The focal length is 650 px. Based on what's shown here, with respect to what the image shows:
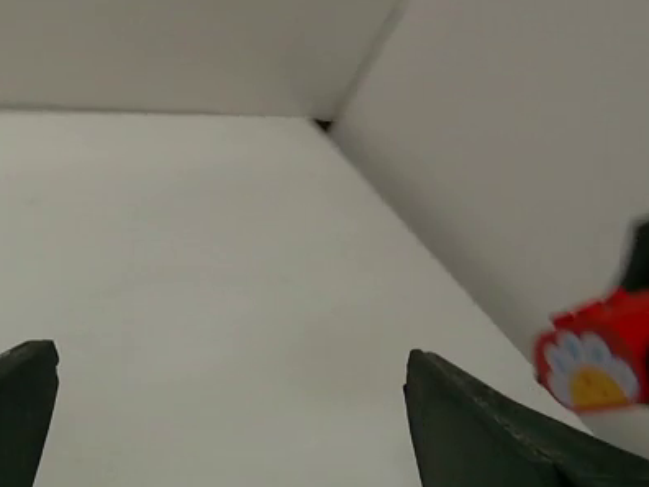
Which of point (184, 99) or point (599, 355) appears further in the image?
point (184, 99)

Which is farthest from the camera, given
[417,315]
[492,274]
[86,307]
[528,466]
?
[492,274]

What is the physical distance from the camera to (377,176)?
103.3 cm

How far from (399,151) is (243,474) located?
0.615 metres

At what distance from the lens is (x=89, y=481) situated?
438 mm

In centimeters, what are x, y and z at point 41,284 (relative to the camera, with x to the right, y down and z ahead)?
(-25.2, 3.6, 55.0)

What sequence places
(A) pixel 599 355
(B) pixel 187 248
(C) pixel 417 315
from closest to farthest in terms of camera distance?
(A) pixel 599 355 → (B) pixel 187 248 → (C) pixel 417 315

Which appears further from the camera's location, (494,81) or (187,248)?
(494,81)

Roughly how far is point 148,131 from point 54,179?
18.4 centimetres

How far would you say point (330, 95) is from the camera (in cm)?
104.7

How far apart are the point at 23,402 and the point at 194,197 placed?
656 mm

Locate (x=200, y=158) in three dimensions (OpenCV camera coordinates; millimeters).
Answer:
(-162, -111, 839)

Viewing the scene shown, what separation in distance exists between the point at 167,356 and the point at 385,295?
330 millimetres

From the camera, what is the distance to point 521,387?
80.6 centimetres

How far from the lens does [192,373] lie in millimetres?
562

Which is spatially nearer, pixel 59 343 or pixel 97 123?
pixel 59 343

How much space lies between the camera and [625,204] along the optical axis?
804mm

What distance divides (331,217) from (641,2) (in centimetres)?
42.6

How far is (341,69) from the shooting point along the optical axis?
3.332 ft

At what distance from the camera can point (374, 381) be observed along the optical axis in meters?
0.678

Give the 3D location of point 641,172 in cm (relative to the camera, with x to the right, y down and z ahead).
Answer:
(36.2, -7.9, 78.8)

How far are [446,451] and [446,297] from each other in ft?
2.535

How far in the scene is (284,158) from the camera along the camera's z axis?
950 mm
